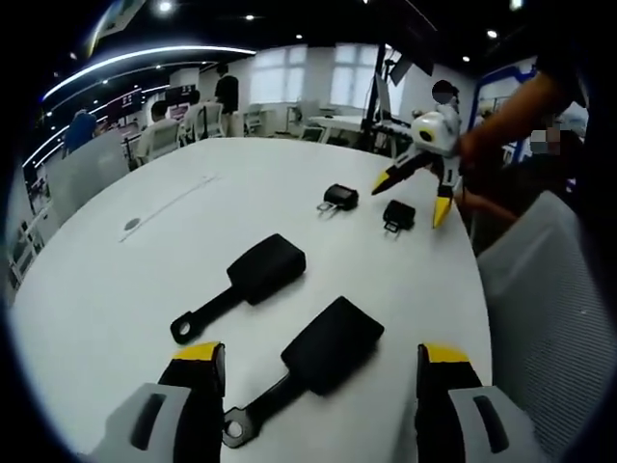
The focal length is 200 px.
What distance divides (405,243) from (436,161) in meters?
0.169

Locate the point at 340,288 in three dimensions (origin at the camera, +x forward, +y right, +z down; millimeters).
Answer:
(212, 25, 45)

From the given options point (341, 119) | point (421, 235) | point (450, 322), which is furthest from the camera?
point (341, 119)

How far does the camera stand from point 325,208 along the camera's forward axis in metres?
0.329

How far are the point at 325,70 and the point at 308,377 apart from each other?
4.445m

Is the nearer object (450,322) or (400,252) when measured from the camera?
(450,322)

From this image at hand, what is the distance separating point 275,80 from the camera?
321.2 centimetres

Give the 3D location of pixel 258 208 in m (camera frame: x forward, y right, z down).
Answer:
(0.324, -0.097, -0.062)

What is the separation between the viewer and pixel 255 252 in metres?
0.206

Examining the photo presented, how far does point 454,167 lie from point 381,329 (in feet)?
0.908

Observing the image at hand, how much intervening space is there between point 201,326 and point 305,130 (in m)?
2.231

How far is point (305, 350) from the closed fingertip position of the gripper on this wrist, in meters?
0.027

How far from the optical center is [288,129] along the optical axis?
3.658 meters

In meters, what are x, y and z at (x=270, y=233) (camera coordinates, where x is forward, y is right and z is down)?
(0.275, -0.065, -0.017)

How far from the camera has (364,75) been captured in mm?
2705

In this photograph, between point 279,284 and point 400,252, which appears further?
point 400,252

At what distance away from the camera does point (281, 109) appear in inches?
134.80

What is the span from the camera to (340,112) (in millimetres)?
3242

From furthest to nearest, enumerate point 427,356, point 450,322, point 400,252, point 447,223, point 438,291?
point 447,223, point 400,252, point 438,291, point 450,322, point 427,356

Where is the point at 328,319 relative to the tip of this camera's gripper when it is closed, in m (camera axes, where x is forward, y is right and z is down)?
(0.035, 0.005, -0.002)

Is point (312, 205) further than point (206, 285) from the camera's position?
Yes

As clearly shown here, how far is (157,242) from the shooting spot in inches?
9.66

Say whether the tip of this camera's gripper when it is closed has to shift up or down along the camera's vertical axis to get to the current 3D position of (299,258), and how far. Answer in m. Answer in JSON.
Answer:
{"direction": "up", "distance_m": 0.047}

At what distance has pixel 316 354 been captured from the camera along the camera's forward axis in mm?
131

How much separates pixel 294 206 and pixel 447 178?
257 millimetres

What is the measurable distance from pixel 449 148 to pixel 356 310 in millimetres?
277

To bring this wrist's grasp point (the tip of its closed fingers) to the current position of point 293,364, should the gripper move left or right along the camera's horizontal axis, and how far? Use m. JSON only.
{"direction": "left", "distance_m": 0.021}
